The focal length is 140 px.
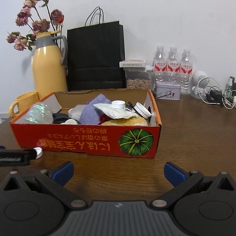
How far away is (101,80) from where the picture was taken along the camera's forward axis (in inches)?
23.06

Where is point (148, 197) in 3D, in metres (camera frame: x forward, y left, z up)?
(0.173, -0.044, -0.113)

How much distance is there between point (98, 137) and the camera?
234mm

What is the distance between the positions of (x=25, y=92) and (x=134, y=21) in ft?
2.739

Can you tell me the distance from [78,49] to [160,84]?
390mm

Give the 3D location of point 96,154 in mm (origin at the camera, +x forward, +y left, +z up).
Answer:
(258, 41, -70)

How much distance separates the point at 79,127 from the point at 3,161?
138 millimetres

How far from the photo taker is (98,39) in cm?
51.6

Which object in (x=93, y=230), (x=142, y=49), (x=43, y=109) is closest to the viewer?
(x=93, y=230)

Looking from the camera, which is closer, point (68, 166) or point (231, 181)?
point (231, 181)

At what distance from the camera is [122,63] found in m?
0.497

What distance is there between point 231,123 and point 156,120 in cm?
34.5

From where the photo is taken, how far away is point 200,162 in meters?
0.224

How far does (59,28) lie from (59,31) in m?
0.040

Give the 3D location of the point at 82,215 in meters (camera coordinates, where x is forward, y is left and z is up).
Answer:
(0.044, 0.014, -0.038)

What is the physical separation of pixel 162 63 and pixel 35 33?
0.572 m

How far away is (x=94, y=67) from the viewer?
57.1 centimetres

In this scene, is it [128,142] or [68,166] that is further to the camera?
[128,142]

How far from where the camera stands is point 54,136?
0.246 metres

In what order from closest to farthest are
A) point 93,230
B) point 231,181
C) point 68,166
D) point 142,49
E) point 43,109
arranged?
point 93,230 → point 231,181 → point 68,166 → point 43,109 → point 142,49

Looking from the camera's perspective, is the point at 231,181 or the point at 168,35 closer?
the point at 231,181

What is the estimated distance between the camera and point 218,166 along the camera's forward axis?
8.13 inches

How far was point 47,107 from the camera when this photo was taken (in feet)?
0.886
